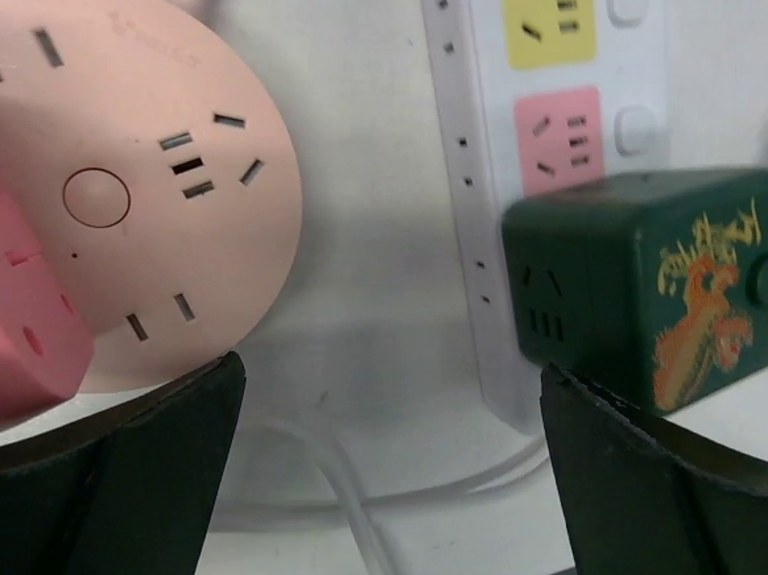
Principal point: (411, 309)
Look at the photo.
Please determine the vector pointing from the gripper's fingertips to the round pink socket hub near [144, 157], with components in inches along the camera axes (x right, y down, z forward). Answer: (-2.3, -2.1, -1.0)
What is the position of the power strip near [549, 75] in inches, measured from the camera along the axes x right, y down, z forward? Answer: (1.7, -2.9, 6.4)
